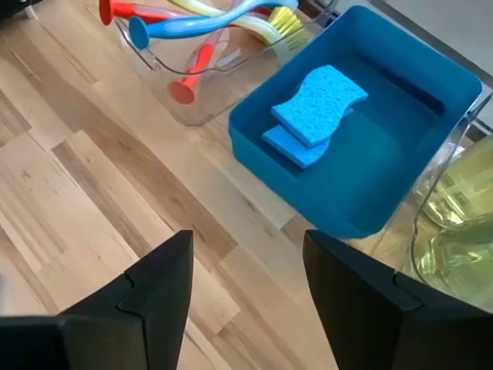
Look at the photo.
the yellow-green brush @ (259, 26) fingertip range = 36.4cm
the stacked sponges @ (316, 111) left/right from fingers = right by 9.8cm
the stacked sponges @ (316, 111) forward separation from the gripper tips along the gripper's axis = 29.4cm
